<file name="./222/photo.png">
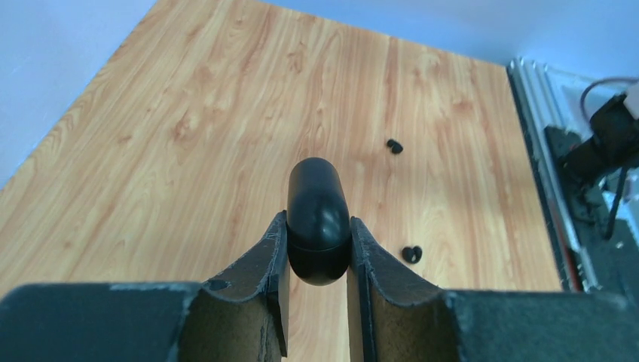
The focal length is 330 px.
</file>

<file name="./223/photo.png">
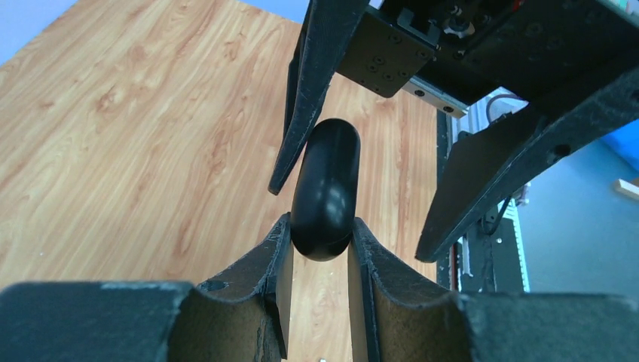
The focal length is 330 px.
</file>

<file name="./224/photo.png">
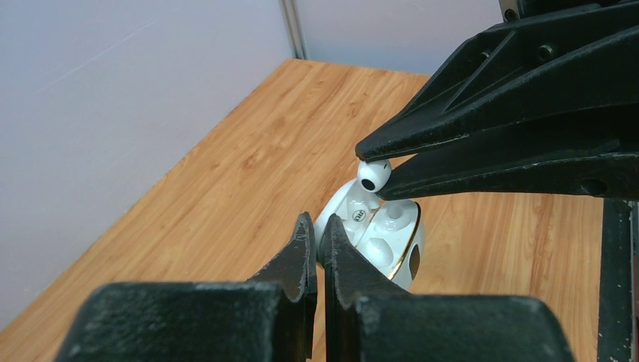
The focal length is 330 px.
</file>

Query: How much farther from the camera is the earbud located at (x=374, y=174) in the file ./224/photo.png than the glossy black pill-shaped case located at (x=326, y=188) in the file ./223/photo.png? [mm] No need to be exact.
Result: 24 mm.
